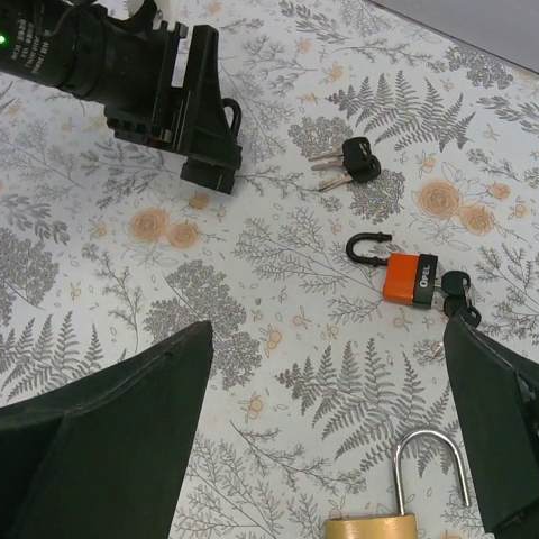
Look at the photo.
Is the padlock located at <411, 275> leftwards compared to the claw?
No
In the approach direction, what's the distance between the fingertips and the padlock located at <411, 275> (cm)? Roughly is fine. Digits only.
16
